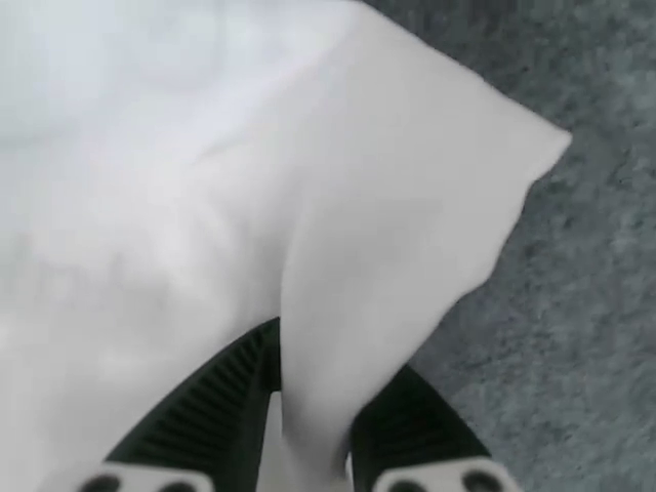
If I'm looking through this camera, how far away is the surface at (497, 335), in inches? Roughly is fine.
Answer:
Its depth is about 6 inches.
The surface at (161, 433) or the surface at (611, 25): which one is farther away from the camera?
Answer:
The surface at (611, 25) is more distant.
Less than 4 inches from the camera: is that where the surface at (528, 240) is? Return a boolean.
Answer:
false
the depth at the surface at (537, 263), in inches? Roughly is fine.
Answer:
The depth is 6 inches.
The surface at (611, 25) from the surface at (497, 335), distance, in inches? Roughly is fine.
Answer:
The distance is about 4 inches.
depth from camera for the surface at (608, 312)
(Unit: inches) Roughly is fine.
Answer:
The surface at (608, 312) sits about 6 inches away.
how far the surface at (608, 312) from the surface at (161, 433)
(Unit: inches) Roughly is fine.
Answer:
Around 6 inches.
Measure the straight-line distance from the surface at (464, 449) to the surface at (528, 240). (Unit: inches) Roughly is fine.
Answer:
It comes to 3 inches.
